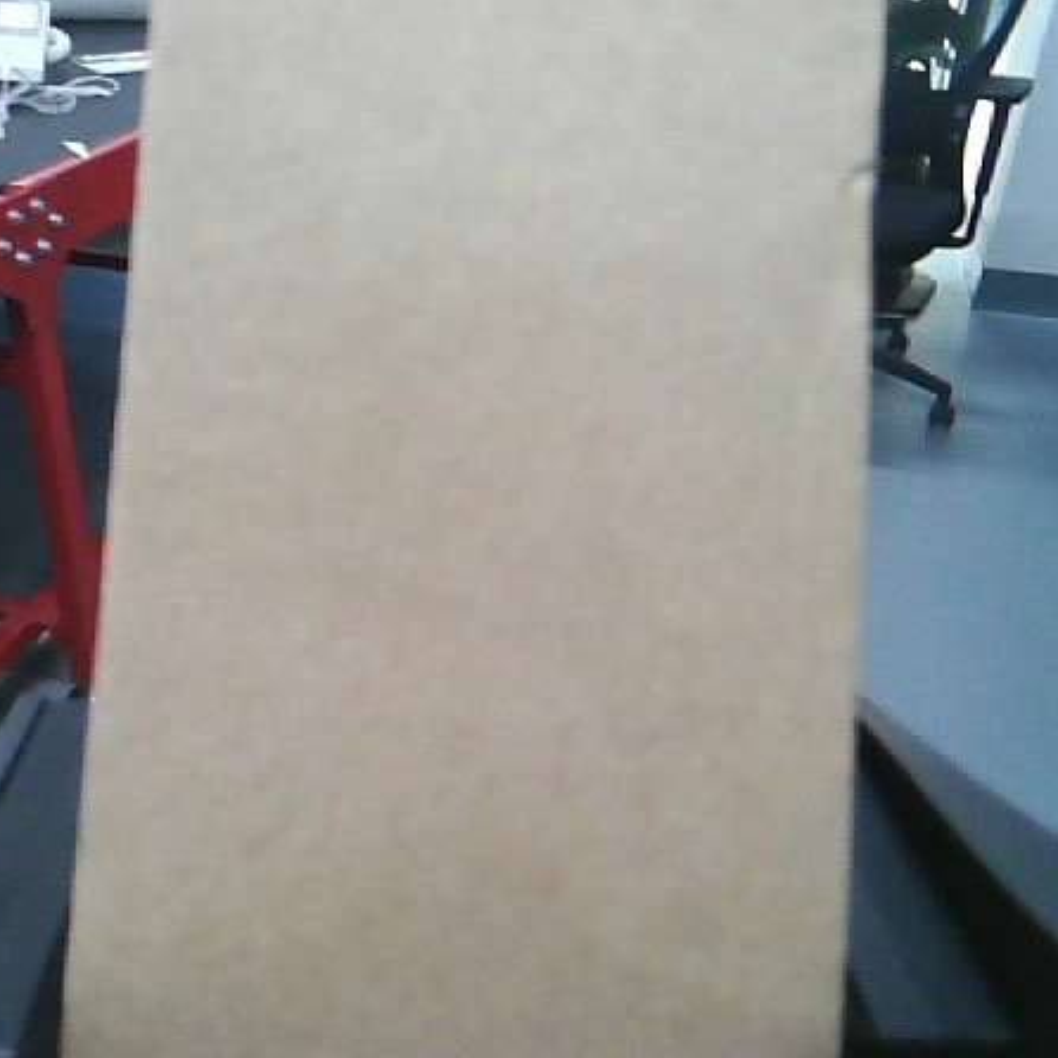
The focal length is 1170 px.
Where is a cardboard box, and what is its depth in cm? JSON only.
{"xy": [477, 492], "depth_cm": 7.8}
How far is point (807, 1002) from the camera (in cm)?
7.8
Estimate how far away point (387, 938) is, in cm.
7.9
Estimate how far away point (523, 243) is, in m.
0.077
